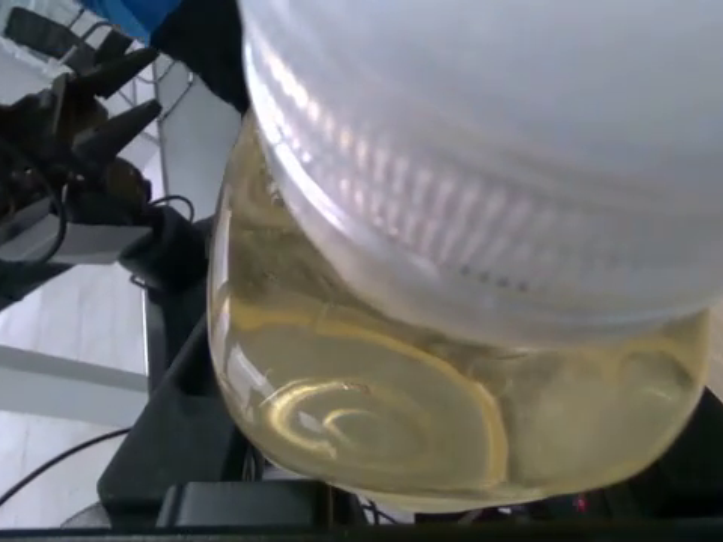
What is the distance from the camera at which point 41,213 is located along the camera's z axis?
468 millimetres

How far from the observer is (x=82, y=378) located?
1895mm

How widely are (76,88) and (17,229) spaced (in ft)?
0.485

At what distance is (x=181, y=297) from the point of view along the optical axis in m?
0.607

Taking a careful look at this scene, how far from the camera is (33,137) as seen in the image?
0.434m

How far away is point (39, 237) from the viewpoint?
0.481 m

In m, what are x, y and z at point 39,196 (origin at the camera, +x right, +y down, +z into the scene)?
(-0.300, -0.070, 0.459)

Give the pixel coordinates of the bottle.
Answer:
[484, 301]

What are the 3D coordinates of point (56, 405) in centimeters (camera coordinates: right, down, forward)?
(-115.4, 51.1, 186.1)

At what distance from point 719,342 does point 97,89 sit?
0.560 metres

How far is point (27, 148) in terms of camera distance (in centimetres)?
43.4

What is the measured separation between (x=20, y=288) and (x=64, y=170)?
15.7cm

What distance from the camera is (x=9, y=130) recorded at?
1.418 ft

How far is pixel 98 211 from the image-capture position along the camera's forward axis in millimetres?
489
